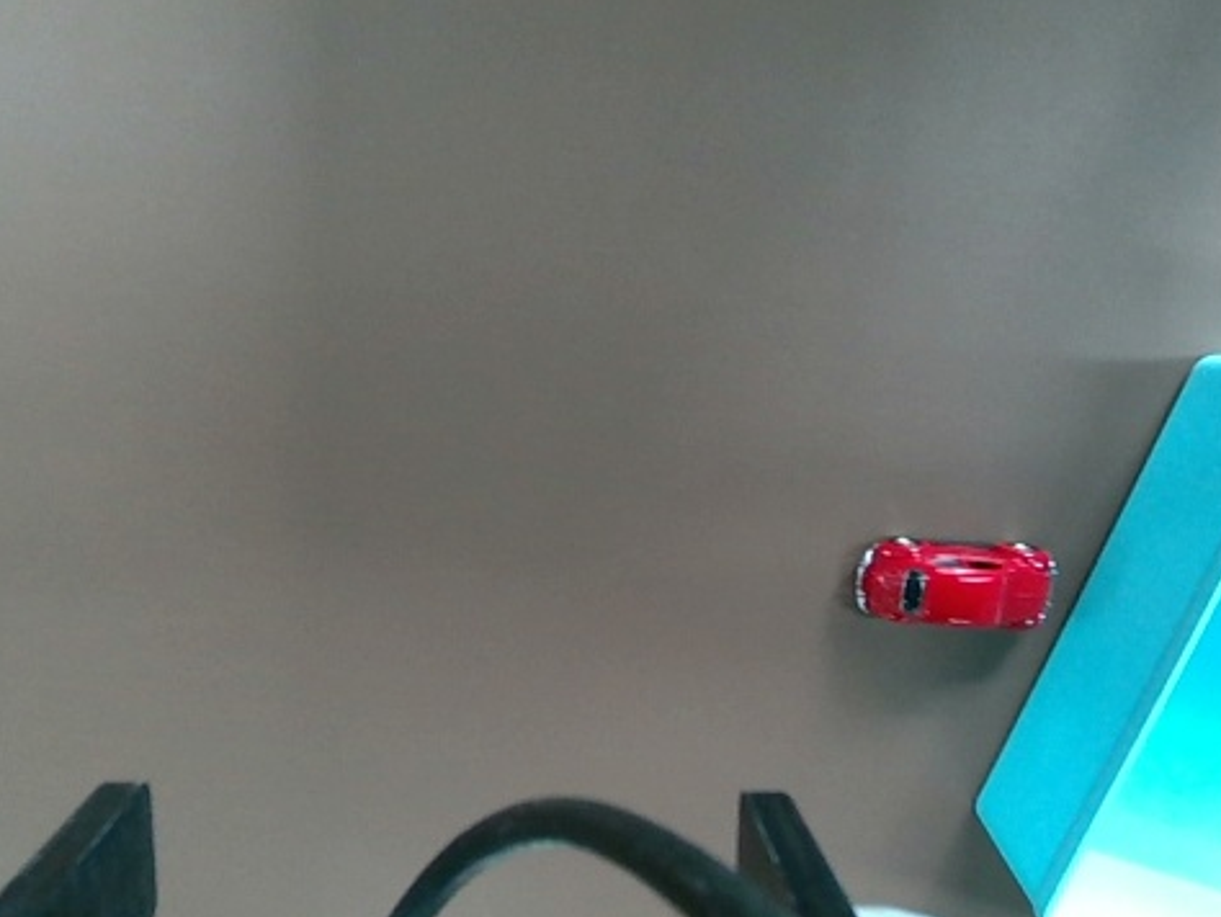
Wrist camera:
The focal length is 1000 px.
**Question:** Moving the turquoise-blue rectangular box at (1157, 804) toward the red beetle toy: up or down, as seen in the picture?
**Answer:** Up

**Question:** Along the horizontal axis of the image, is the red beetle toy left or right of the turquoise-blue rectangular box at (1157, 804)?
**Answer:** Left

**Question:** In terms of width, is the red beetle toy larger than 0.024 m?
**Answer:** Yes

